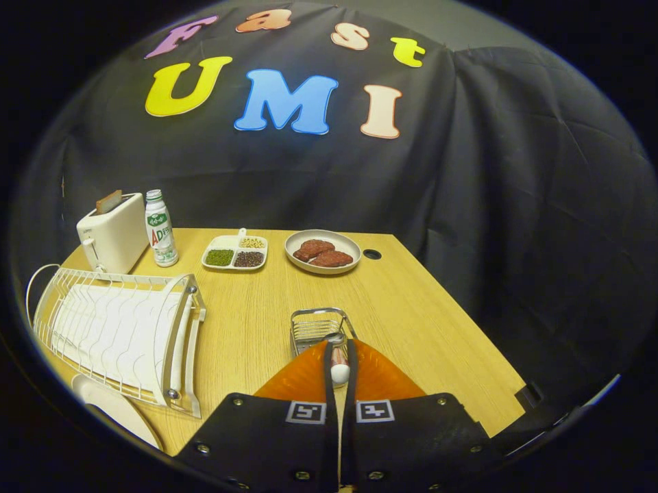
The camera sees the spot at [208, 314] at a depth of 34 cm.
From the lens, the spot at [487, 257] is about 75 cm away.
Depth comparison of the spot at [297, 373] and the spot at [237, 400]: the farther is the spot at [297, 373].
The spot at [297, 258] has a depth from the camera of 53 cm.
